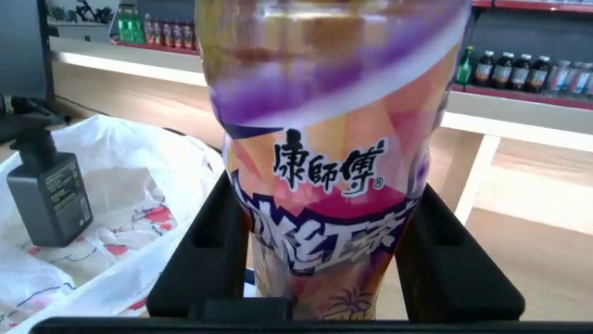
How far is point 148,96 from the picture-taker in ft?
2.227

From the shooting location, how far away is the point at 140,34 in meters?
2.035

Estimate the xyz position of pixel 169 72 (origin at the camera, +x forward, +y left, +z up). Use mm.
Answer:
(514, 216, 157)

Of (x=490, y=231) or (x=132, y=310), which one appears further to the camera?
(x=490, y=231)

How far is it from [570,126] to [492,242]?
0.603 ft

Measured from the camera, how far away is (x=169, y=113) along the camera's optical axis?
0.678 metres

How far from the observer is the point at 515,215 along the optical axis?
0.502m

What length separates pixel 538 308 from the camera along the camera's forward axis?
34.9cm

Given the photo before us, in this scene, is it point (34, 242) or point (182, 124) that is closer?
point (34, 242)

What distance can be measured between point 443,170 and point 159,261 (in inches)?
17.66

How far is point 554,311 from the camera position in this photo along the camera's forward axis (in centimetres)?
34.8

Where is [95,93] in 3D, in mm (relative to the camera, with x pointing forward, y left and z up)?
(730, 485, 175)

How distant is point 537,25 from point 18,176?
2.169 metres

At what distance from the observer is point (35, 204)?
1.071 feet

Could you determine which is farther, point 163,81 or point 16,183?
point 163,81

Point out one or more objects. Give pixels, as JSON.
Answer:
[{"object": "bottle", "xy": [329, 158]}]

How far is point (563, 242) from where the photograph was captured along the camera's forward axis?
458 millimetres

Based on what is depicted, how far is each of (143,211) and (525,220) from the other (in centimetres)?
60.5
